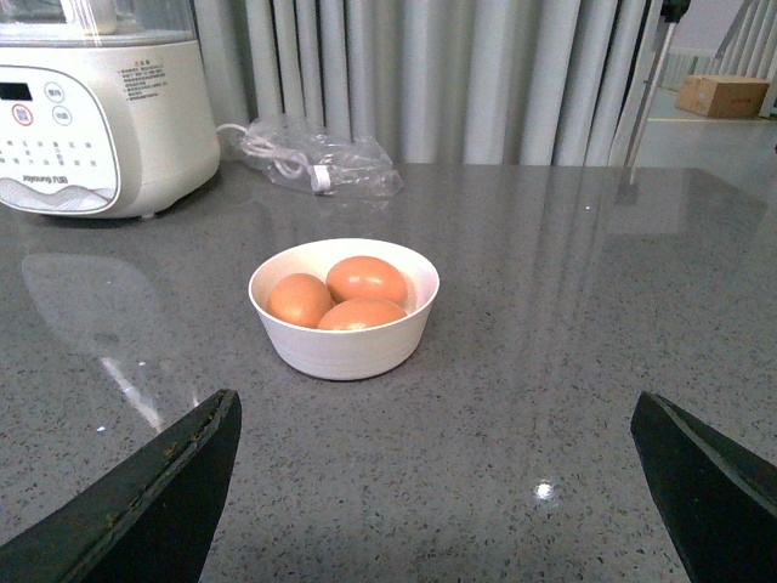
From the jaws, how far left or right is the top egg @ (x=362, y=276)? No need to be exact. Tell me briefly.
From here, 27 millimetres left.

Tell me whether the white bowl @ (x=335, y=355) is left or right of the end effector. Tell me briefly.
From what I can see, left.

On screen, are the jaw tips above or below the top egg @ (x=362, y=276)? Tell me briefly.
In the frame, the jaw tips are below the top egg @ (x=362, y=276).

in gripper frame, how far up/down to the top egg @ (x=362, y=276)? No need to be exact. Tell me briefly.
You'd move 80 millimetres down.

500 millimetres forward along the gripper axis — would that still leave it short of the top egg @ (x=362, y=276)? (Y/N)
N

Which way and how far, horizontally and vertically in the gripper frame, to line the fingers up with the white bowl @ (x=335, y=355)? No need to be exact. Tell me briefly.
You'd move 38 millimetres left and 92 millimetres down.

